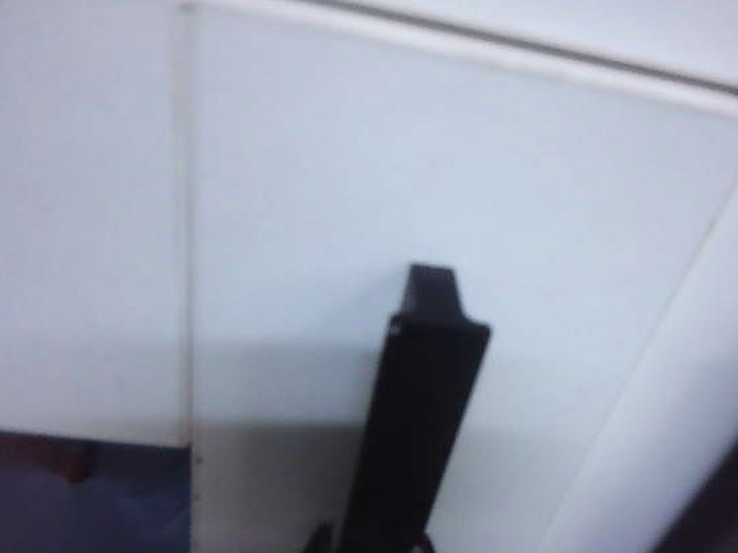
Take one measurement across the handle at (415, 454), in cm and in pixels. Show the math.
Actual span ~ 1.3 cm
Edges: (362, 437), (446, 464)
Apparent span = sqrt((446 - 362)**2 + (464 - 437)**2) = 88 px
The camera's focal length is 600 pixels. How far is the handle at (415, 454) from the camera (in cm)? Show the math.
Depth = focal length * actual span / apparent span = 600 * 1.3 / 88 = 8.9 cm
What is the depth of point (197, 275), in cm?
9.1
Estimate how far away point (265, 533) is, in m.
0.12
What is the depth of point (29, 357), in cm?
9.9
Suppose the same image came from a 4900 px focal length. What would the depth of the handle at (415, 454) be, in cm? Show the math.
Depth = focal length * actual span / apparent span = 4900 * 1.3 / 88 = 72.4 cm
